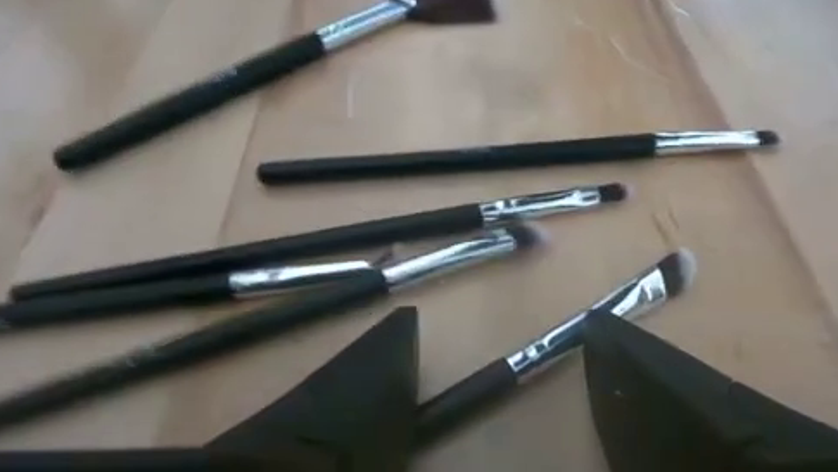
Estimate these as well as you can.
In the pointing direction, the distance still to close between the jaws and the silver ferrule located at <341, 33> is 0.10 m.
To grasp the silver ferrule located at <341, 33>, the jaws have to slide left.
The lateral correction needed for the thin brush handle located at <279, 61> is to the left.
The along-axis distance from the fingertips to the thin brush handle located at <279, 61> works out to 0.09 m.
